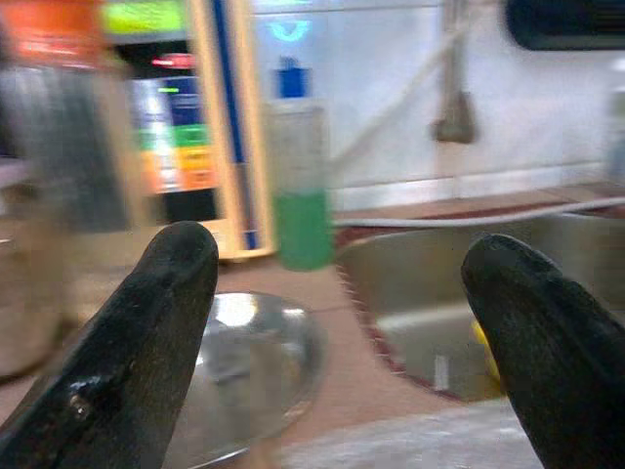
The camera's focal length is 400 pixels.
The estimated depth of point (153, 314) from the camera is 66 millimetres.
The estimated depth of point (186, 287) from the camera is 78 millimetres.
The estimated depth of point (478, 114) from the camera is 591 millimetres.
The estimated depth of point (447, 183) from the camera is 616 millimetres.
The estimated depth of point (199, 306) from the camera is 86 millimetres.
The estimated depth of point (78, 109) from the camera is 280 millimetres.
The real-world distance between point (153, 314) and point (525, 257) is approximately 76 millimetres.
